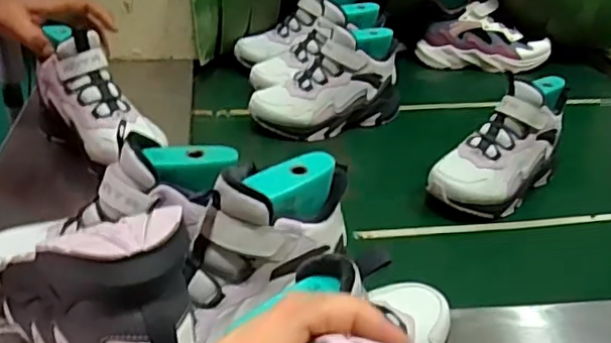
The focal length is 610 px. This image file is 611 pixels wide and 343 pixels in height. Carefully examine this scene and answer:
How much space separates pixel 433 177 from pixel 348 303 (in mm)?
570

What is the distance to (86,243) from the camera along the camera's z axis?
312 millimetres

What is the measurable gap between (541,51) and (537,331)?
0.673m

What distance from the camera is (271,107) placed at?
0.892 m

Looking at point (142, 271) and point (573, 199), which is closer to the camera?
point (142, 271)

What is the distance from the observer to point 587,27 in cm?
117.3

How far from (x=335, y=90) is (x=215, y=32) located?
0.251 m

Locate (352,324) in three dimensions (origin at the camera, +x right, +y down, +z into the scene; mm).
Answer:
(17, 56, 224)

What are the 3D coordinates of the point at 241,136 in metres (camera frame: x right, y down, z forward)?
(-0.099, -0.054, 0.951)

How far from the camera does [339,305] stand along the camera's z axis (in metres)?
0.224

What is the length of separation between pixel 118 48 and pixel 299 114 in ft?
1.175

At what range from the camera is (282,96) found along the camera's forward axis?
0.891 metres

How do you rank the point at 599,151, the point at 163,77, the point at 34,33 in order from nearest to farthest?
the point at 34,33 < the point at 163,77 < the point at 599,151

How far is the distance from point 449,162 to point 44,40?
1.704ft

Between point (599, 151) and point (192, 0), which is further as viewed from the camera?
point (599, 151)

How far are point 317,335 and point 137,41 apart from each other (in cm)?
89.7

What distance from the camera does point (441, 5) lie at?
1.119 meters

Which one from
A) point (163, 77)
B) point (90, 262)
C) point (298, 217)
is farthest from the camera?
point (163, 77)

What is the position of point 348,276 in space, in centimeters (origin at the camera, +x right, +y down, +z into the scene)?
(2.7, 6.7, 39.2)

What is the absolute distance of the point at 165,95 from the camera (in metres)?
1.077

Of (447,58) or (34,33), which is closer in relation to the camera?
(34,33)

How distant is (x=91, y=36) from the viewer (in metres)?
0.716

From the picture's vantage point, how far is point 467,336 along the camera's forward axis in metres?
0.658
